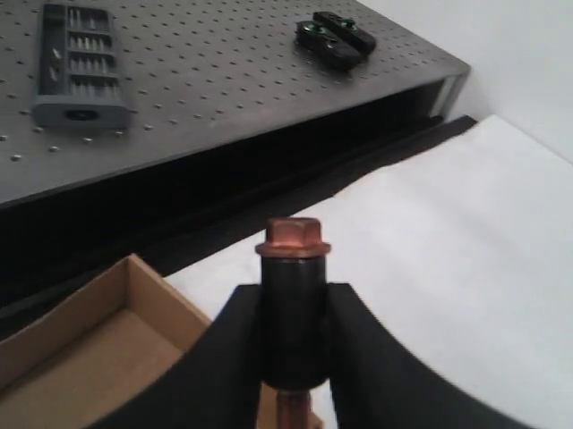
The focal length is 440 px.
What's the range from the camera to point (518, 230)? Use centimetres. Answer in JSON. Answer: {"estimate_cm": 48.0}
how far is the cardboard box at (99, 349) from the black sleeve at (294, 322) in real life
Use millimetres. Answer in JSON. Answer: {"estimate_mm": 217}
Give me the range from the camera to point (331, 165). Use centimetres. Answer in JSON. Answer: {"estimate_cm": 50.7}
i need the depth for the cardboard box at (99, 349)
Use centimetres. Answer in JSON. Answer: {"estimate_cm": 27.7}
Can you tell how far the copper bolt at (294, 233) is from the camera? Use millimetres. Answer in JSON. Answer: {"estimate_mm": 112}
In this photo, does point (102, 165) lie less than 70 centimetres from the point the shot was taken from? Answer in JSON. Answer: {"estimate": true}
